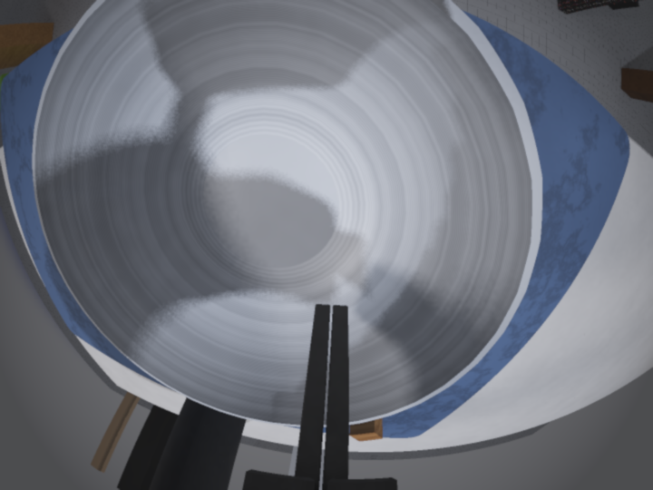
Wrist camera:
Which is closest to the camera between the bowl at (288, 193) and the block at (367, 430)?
The bowl is in front.

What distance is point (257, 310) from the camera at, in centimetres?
The depth is 14.3 centimetres.

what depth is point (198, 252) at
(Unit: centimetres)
13.5 centimetres or so.

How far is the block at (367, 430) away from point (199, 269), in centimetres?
Approximately 22.9 centimetres.

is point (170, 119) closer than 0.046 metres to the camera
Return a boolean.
false

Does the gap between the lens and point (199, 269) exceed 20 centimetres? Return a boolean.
false

